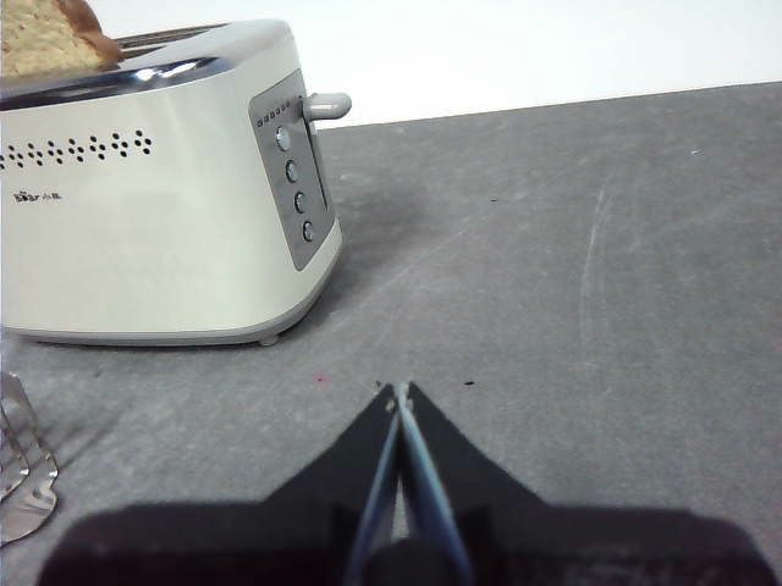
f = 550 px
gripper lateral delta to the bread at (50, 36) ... 19 cm left
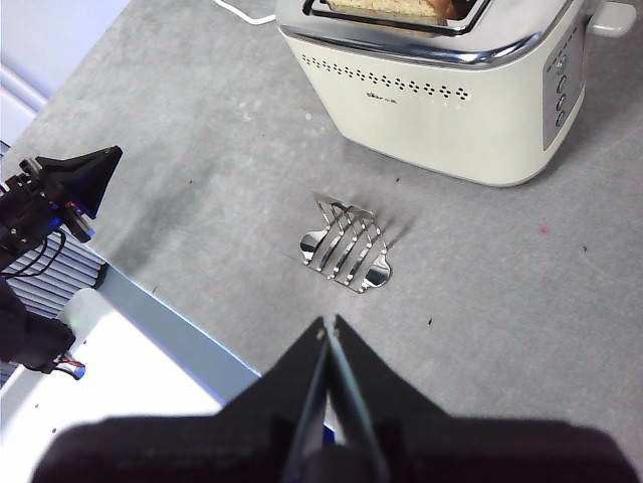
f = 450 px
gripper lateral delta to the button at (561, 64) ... 17 cm right
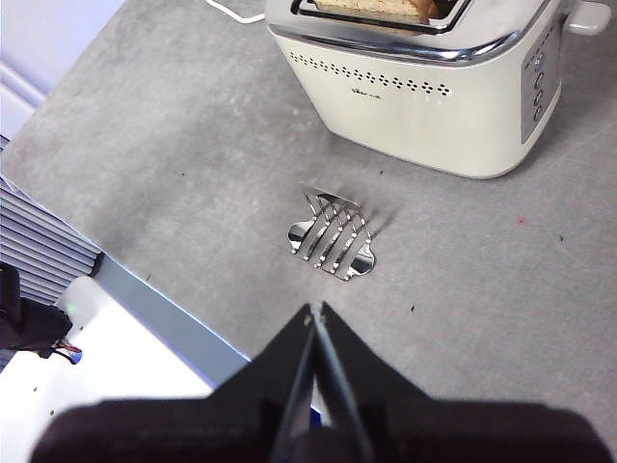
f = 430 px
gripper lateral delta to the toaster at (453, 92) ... 11 cm right
